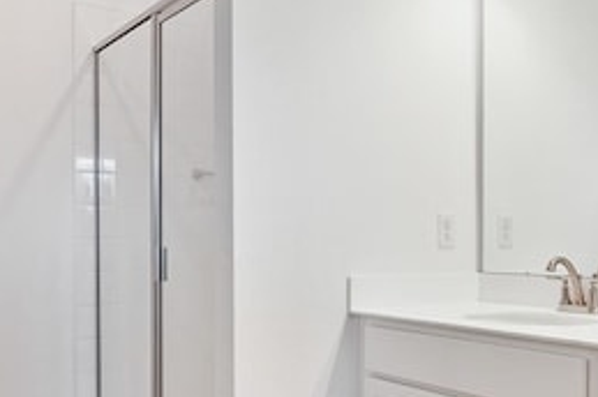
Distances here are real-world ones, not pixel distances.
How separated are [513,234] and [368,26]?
30.8 inches

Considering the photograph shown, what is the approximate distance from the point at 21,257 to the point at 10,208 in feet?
0.64

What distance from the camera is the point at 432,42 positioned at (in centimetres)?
234

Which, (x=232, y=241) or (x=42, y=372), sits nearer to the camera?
(x=232, y=241)

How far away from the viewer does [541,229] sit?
2225 mm

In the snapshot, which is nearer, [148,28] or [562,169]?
[562,169]

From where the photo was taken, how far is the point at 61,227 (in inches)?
129

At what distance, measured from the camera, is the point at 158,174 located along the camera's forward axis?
2.78 meters

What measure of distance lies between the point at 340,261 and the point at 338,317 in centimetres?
16

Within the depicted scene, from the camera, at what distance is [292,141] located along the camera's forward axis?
6.75 feet

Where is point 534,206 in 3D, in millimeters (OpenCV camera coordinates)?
(741, 25, 2261)

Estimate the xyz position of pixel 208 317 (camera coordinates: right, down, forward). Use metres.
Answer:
(-0.28, 0.39, 2.44)

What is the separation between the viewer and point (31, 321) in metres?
3.19

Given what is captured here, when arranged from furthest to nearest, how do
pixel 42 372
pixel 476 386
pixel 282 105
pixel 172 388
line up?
pixel 42 372 > pixel 172 388 > pixel 282 105 > pixel 476 386

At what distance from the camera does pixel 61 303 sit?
10.7 feet

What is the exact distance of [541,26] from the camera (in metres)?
2.28

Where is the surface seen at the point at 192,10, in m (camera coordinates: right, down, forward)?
(-0.33, -0.61, 2.62)

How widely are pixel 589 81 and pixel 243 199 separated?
1.06 meters

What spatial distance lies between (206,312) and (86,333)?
102cm

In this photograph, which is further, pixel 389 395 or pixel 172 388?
pixel 172 388

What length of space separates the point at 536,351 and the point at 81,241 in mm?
2261

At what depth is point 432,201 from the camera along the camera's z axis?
7.58 feet

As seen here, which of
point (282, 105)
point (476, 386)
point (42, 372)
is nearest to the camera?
point (476, 386)
